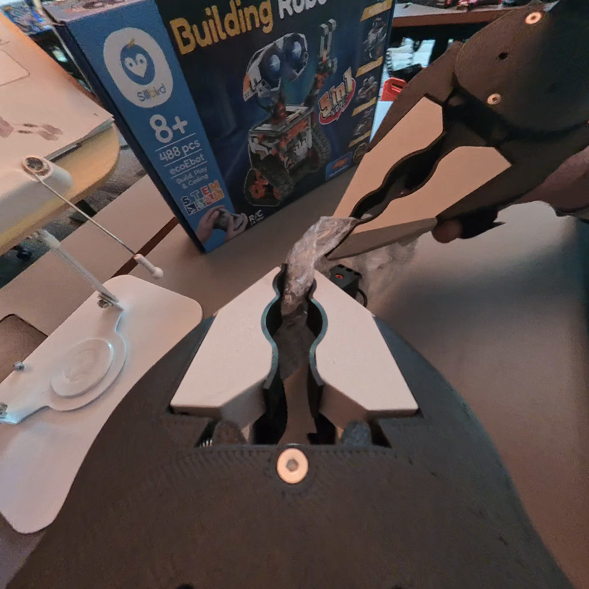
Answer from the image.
[request] From the camera, how far is the spot at pixel (113, 133)? In centimetres, please. Digits only.
[reply] 19.1
[request] From the camera, how far is the spot at pixel (237, 216)? In centimetres, please. Digits only.
[reply] 33.4
[request] From the camera, how far is the spot at pixel (458, 571)? In centimetres, please. Digits only.
[reply] 3.8
[request] From the camera, how far is the spot at pixel (232, 151)? In centimetres, please. Digits only.
[reply] 26.9
[request] From the camera, how far is the spot at pixel (176, 391)? In centimetres, please. Digits only.
[reply] 6.8
[request] From the camera, how far is the spot at pixel (215, 320)? In centimetres, please. Digits only.
[reply] 9.3
[request] What's the depth to the spot at pixel (436, 167)? In centimetres, please. Digits only.
[reply] 13.4
